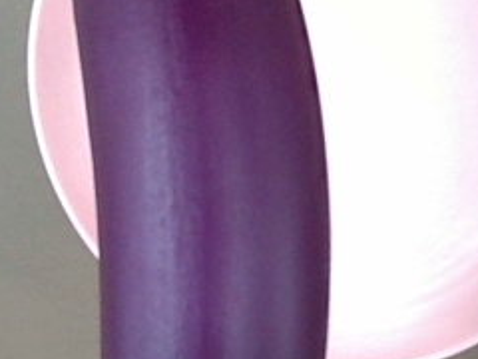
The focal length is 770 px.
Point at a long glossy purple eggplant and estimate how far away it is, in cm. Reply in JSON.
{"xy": [206, 132], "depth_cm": 11.1}
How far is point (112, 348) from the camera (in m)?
0.123
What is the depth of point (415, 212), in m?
0.268
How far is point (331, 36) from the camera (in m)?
0.256
